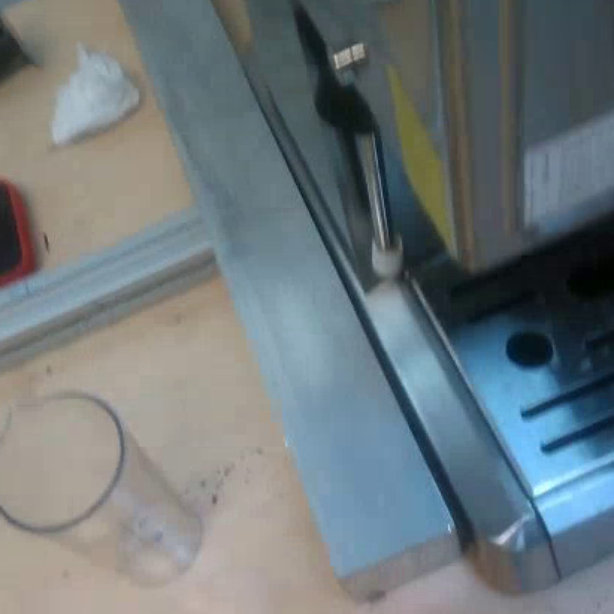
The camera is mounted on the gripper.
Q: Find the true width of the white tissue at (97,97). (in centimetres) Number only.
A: 4.0
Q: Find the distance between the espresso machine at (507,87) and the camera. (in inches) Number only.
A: 6.2
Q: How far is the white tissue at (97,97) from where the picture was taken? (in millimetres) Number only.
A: 548
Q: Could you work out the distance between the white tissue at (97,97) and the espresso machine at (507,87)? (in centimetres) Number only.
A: 42.7
